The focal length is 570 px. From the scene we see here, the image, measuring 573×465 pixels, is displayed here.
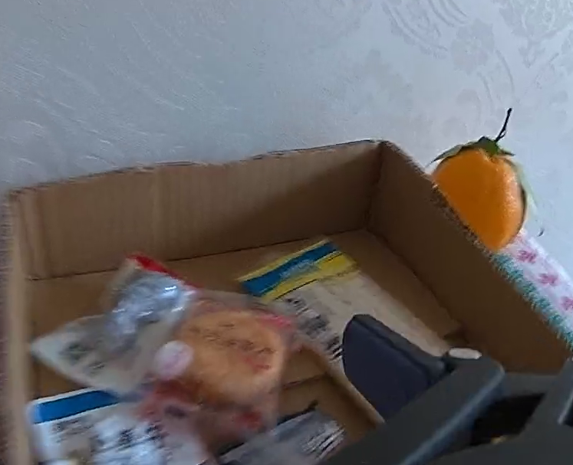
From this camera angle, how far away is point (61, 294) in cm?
33.2

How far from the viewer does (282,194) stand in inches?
14.73

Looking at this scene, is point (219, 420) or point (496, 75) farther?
point (496, 75)

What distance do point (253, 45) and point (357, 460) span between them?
331 mm

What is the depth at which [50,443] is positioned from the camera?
23.6cm

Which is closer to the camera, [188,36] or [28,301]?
[28,301]

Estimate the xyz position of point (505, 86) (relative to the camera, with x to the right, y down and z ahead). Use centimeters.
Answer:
(20.3, -12.5, 47.9)

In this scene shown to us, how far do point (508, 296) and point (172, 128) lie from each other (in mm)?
238

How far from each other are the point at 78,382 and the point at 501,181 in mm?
308

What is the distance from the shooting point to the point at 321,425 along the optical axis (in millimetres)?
263

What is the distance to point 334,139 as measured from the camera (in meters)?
0.434

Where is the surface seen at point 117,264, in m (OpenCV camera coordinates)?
(-0.107, 0.021, 0.355)

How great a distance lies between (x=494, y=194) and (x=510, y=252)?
0.070 meters

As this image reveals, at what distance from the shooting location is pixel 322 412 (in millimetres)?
274

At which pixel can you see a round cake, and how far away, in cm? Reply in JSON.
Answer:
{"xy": [228, 348], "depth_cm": 27.7}

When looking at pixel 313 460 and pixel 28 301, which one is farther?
pixel 28 301

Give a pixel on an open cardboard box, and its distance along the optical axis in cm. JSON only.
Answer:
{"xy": [420, 199], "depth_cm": 35.9}

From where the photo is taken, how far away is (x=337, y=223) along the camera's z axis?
40.9cm

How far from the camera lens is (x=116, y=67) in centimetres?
33.3
